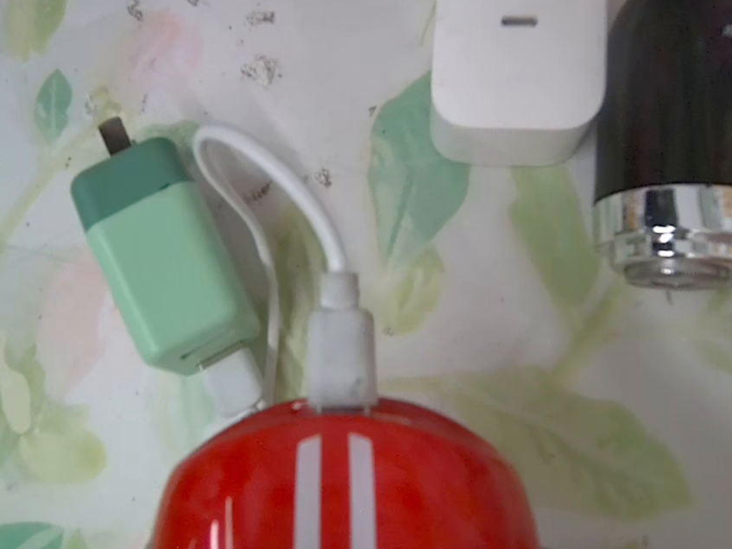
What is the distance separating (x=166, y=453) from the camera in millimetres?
164

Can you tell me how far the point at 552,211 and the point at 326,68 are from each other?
0.075 metres

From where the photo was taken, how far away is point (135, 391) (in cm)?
16.7

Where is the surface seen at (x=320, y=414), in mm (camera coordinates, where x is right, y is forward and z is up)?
(-6, 80, -18)

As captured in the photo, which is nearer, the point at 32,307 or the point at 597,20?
the point at 597,20

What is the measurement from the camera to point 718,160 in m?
0.121

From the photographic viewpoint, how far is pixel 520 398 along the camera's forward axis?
0.153m

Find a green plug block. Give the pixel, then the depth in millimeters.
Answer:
[167, 270], 142 millimeters

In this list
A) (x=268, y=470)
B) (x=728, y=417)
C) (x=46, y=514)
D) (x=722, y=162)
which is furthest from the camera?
(x=46, y=514)

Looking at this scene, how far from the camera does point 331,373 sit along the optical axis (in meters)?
0.087

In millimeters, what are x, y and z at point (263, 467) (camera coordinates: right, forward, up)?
(-13, 76, -23)

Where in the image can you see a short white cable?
(311,197)

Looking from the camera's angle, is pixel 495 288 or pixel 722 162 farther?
pixel 495 288

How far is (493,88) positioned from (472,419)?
78 millimetres

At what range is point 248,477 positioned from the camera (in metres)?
0.075

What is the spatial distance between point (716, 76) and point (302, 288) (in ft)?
0.358

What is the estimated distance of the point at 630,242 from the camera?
0.131 meters

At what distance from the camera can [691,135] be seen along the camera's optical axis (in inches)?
4.86

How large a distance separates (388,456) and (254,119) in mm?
121

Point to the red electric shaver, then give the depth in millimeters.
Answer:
(337, 539), 72 millimeters
